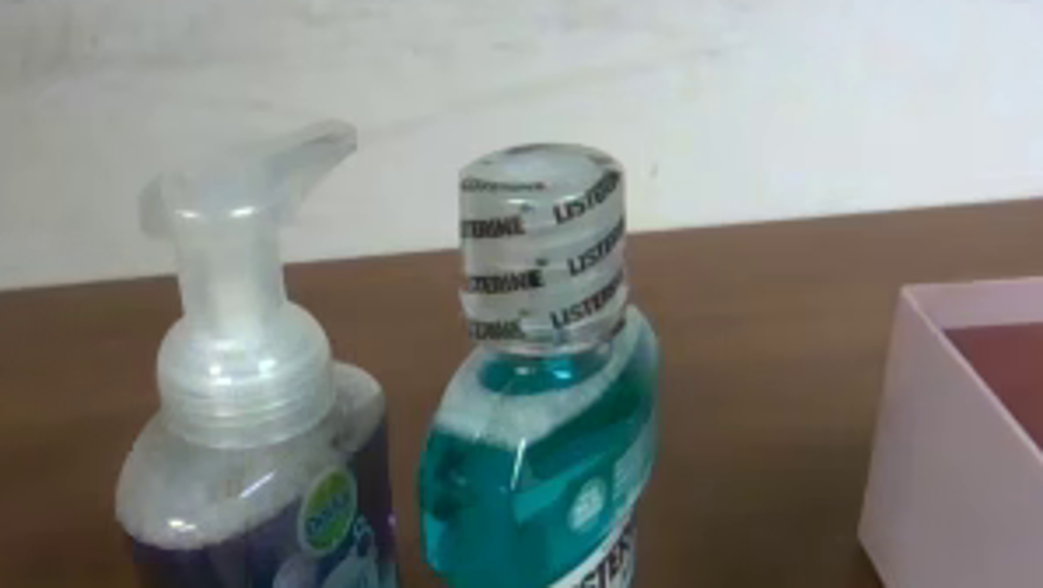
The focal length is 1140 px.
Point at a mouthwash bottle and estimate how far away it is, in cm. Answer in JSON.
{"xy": [544, 537], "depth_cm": 21.7}
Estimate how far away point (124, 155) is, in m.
0.600
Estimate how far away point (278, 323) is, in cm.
25.9
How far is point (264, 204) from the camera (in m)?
0.239
